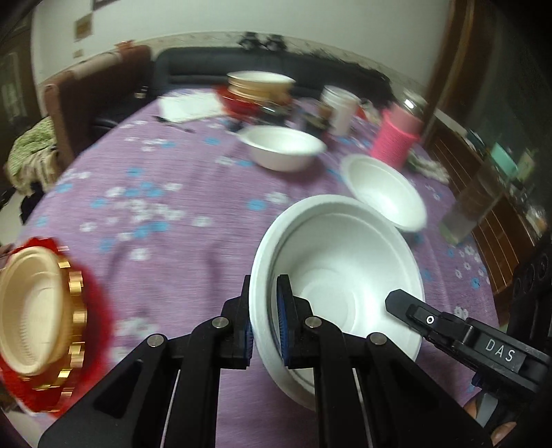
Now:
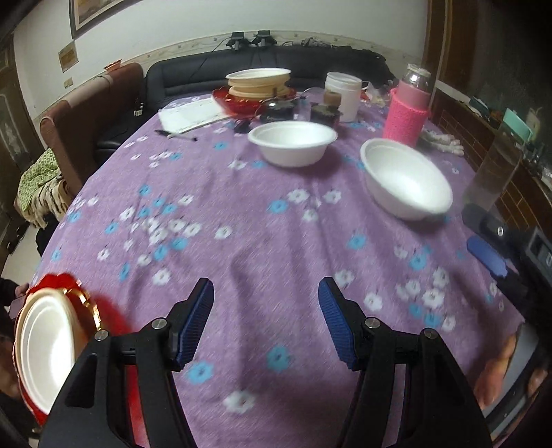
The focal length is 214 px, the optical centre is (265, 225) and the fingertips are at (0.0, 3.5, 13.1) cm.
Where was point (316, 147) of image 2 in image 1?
[302, 156]
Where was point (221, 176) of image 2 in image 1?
[209, 169]
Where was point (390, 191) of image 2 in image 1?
[366, 206]
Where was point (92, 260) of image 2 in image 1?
[75, 231]
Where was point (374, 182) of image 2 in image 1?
[351, 196]
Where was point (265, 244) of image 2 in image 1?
[240, 238]
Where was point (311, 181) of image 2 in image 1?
[291, 186]
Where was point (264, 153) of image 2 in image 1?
[252, 154]
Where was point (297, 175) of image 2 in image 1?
[280, 178]
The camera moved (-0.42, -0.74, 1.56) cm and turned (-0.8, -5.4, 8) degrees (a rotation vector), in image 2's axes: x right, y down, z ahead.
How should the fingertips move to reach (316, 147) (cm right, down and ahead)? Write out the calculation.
Match in image 1: (302, 156)
Lens distortion: small
With the camera's turn undone = (302, 156) rotated by (0.8, 5.4, -8) degrees = (313, 145)
Parallax in x = 313 - 316 = -3 px, too small to triangulate
Estimated depth ~ 25.1 cm
Right of the camera ~ 6.4 cm
Down from the camera ~ -9.9 cm
Offset = (right, down, depth) - fingertips = (6.4, -9.9, 25.1) - (0.0, 3.5, 13.1) = (6.4, -13.4, 12.0) cm
If I closed now, would that point be between the fingertips? no
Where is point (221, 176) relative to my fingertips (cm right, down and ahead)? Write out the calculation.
Match in image 1: (209, 169)
Lens distortion: small
With the camera's turn undone = (209, 169) rotated by (0.8, 5.4, -8) degrees = (223, 174)
Parallax in x = 223 - 221 = 2 px, too small to triangulate
Estimated depth ~ 30.1 cm
Right of the camera ~ -6.3 cm
Down from the camera ~ -7.3 cm
Offset = (right, down, depth) - fingertips = (-6.3, -7.3, 30.1) - (0.0, 3.5, 13.1) = (-6.3, -10.8, 17.0) cm
If I closed now, would that point be between the fingertips? no
